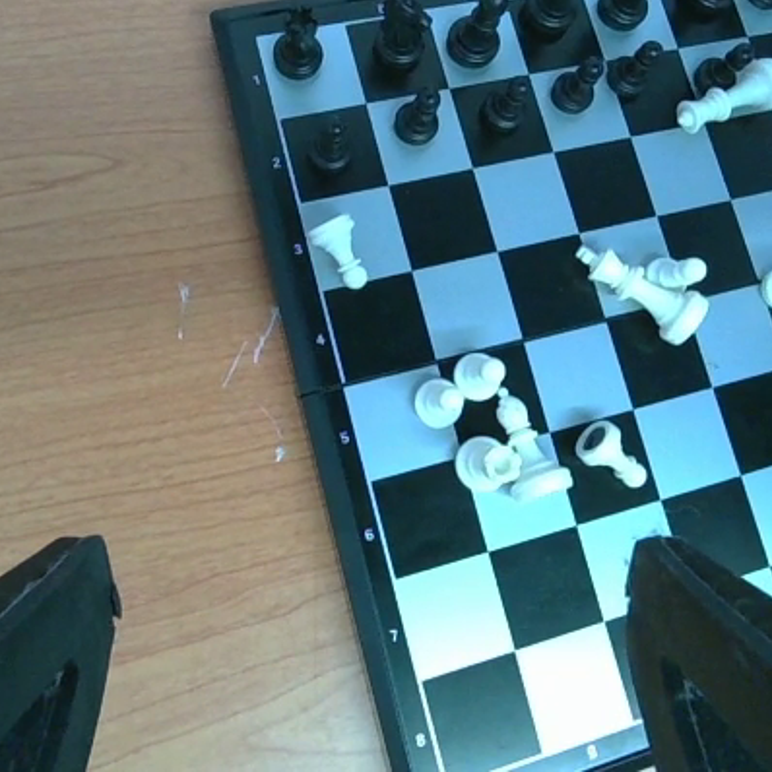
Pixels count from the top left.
[request] need the TCP aimed at the toppled pawn near column 573, row 94, camera frame up or down?
[reply] Should be up.
[request] Tell me the horizontal and vertical moves to align the end effector with the board near column 485, row 596. (in mm)
[reply] Translate 37 millimeters to the right and 115 millimeters down.
[request] Side of the toppled pawn near column 573, row 94 with respect to the end effector: left or right?
[reply] It's right for the toppled pawn near column 573, row 94.
[request] Measured only along the gripper's pointing direction, how far away from the fingertips is the toppled pawn near column 573, row 94 in mm?
[reply] Still 211 millimeters.
[request] Given the gripper's current pointing direction, how far ahead of the fingertips is the board near column 485, row 596 in mm?
[reply] The board near column 485, row 596: 111 millimeters.
